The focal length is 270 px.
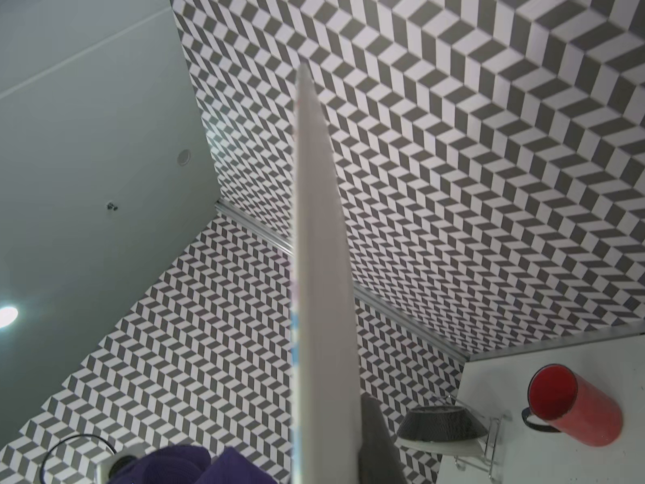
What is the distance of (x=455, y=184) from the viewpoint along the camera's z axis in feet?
1.40

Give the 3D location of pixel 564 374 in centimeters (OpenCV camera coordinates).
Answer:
(38.5, 19.7, 42.2)

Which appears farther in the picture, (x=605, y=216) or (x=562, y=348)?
(x=562, y=348)

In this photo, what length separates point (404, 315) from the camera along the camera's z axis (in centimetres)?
80.7

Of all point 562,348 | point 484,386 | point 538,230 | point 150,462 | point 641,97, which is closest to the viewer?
point 150,462

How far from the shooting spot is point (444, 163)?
1.341 ft

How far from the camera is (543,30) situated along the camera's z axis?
0.25 meters

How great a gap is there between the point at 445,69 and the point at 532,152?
0.14m

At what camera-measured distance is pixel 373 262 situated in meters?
0.70

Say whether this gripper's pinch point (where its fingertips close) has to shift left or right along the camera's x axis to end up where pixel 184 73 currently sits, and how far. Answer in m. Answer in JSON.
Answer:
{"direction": "left", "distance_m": 0.289}

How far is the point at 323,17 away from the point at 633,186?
0.41m

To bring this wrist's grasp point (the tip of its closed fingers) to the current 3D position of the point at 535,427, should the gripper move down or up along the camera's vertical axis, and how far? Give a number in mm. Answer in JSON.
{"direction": "down", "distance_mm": 249}

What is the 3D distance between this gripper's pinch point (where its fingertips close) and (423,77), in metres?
0.36

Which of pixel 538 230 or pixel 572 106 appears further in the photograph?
pixel 538 230

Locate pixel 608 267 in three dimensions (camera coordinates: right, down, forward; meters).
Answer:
(0.414, 0.035, 0.387)

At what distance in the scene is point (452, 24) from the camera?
0.28 metres

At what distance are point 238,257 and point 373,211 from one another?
1.508ft

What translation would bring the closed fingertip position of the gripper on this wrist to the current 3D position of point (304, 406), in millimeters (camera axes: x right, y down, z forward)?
(-5, -21, -38)

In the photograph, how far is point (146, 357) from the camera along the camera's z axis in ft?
2.22

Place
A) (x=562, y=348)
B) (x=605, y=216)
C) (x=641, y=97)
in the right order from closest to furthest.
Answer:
(x=641, y=97)
(x=605, y=216)
(x=562, y=348)

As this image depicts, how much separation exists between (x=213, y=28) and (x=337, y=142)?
0.864ft

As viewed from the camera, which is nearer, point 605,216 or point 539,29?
point 539,29

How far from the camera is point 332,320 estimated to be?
0.07m

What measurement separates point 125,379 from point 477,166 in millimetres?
853

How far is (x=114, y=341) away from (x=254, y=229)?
1.484ft

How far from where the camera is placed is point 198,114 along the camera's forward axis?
2.195 ft

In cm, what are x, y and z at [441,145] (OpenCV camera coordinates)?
(17.0, -12.7, 38.8)
